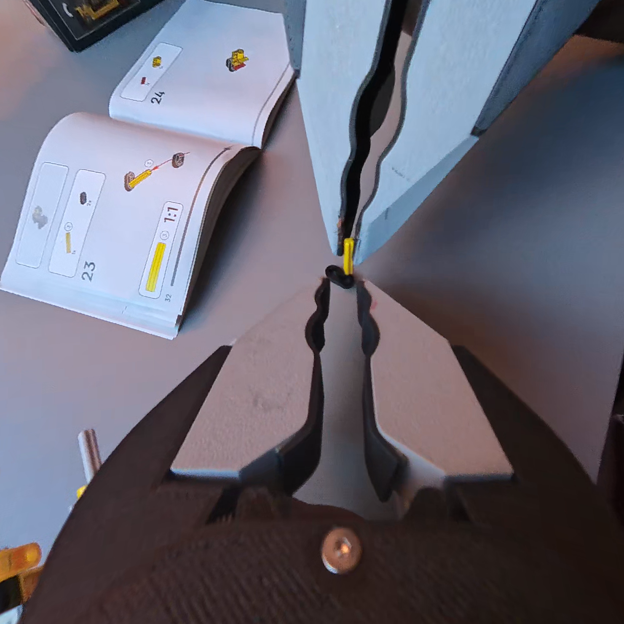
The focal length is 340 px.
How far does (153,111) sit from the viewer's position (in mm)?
218

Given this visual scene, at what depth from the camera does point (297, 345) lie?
0.315 ft

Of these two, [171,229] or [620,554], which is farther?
[171,229]

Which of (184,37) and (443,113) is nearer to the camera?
(443,113)

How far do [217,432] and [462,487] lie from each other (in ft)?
0.16

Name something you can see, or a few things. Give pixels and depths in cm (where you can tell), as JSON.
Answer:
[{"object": "grey table", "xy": [510, 215], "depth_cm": 17.3}, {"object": "small black connector", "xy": [338, 275]}, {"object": "open instruction booklet", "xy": [124, 206], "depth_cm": 17.7}, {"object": "short yellow axle", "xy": [348, 250], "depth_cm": 14.0}]

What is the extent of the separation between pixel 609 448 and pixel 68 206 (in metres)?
0.34

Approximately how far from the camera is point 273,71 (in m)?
0.22

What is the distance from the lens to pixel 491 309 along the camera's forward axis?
6.19 inches

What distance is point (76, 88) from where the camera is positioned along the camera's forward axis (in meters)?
0.24

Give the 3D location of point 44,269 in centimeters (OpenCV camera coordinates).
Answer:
(-13.1, -2.1, 18.4)

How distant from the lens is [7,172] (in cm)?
22.0

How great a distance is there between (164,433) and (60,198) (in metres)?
0.17

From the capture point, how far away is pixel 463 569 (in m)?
0.05

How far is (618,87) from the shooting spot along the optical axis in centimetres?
19.2

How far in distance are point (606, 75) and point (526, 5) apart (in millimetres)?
196

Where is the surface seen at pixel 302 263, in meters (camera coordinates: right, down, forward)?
(-0.003, -0.025, 0.178)

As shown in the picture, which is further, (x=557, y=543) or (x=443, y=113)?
(x=443, y=113)
